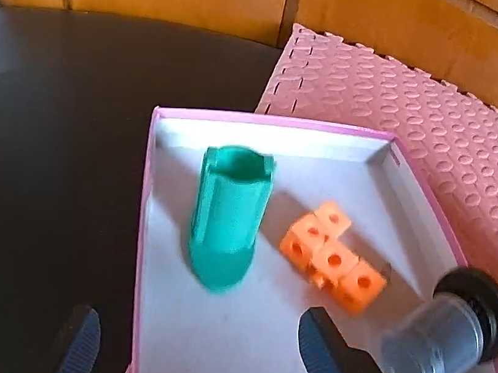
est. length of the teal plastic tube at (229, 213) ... 0.074 meters
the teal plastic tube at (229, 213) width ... 0.034 meters
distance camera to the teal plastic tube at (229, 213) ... 0.180 meters
